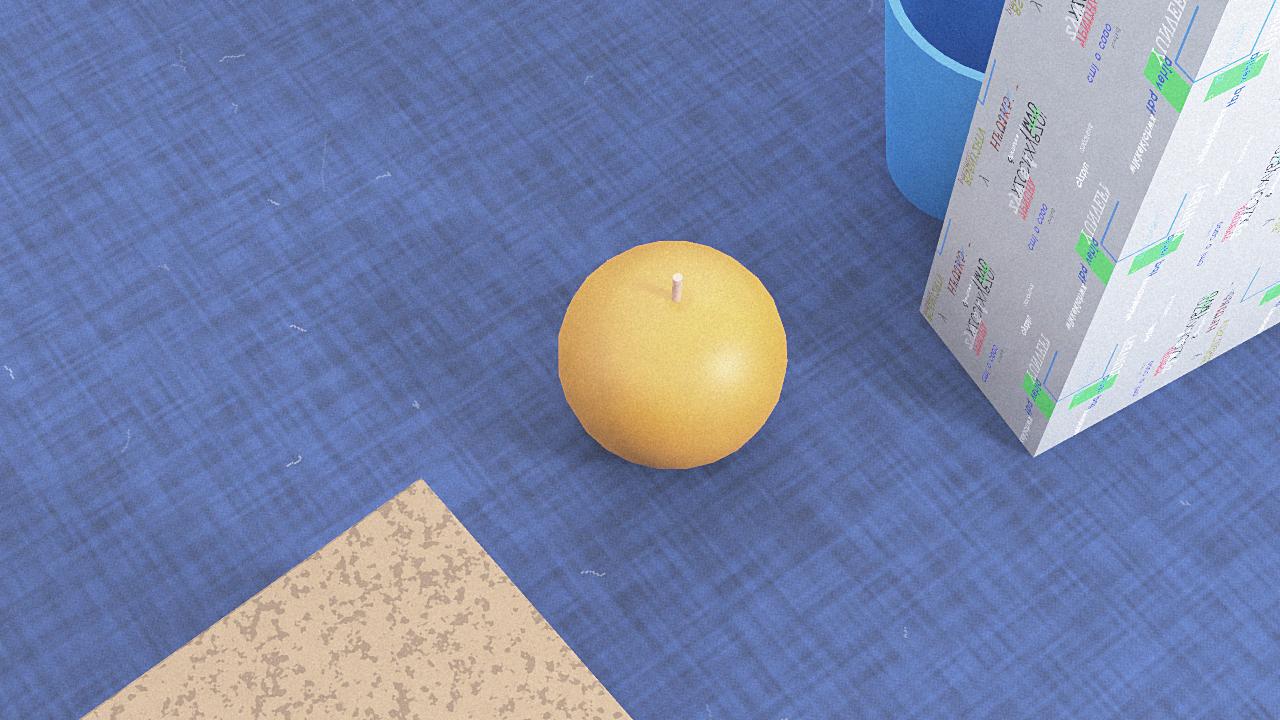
Operator: Is the surface at (304, 423) at a shallower depth than the surface at (1020, 45)?
Robot: no
Operator: How far back from the lens is the surface at (427, 487) in mm? No need to be exact. Answer in a sentence.
Robot: It's about 443 mm away.
Operator: What depth would a depth sensor at the camera report for the surface at (1061, 151) in mm? No need to be exact. Tell me briefly.
Robot: About 458 mm from the camera.
Operator: how far away is the surface at (1122, 314) from the camera in this shot
[mm] No need to be exact. Tell me briefly.
Robot: About 489 mm from the camera.
Operator: Please give distance of the surface at (1020, 45) from the surface at (304, 423). [mm] No need to be exact. Answer in a sentence.
Robot: I get 227 mm.
Operator: Give me the depth of the surface at (775, 695). [mm] No need to be exact. Tell me briefly.
Robot: Depth: 507 mm.
